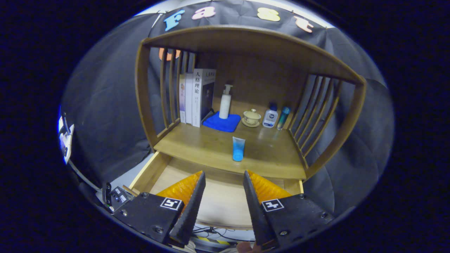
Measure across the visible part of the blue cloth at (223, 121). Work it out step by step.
Real size ≈ 14.0 cm
Opposite edges: (206, 119), (237, 124)
Apparent size = √((237 - 206)² + (124 - 119)²) = 31 px
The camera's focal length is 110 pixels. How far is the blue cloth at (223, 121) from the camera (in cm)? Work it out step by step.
Distance from the camera = focal length × real size / apparent size = 110 × 14.0 / 31 = 49.7 cm
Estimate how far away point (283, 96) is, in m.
0.48
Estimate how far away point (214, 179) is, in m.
0.38
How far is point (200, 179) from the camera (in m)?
0.12
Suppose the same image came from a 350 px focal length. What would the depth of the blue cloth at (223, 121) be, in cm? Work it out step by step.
Distance from the camera = focal length × real size / apparent size = 350 × 14.0 / 31 = 158.1 cm
